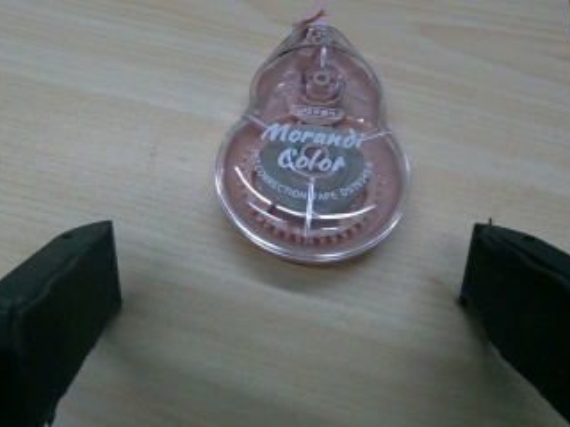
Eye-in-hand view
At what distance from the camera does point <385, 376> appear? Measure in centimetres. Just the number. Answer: 9.6
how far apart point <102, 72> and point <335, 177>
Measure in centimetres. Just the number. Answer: 9.7
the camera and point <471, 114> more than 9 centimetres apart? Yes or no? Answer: Yes.
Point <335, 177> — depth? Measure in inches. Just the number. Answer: 4.0
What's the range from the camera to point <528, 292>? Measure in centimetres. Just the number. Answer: 7.5
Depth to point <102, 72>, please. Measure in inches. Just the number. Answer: 5.4
